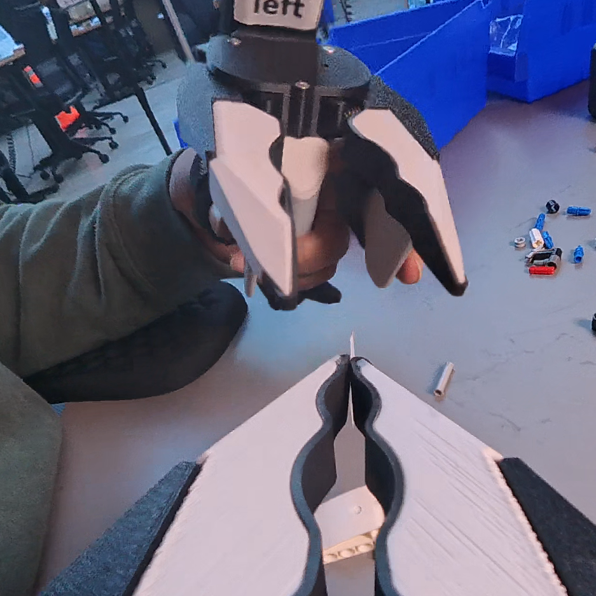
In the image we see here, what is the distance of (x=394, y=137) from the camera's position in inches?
8.89

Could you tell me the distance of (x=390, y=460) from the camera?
92 mm

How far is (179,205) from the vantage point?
0.328 m

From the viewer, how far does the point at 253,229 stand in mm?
180

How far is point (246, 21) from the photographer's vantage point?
0.882 feet

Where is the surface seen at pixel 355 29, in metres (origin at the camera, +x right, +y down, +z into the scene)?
(0.077, -0.302, 0.692)

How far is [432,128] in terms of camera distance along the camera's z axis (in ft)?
1.768

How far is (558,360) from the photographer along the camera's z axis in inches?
10.21

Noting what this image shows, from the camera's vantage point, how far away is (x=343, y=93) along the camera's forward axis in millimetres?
246

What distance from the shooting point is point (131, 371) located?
0.370 m
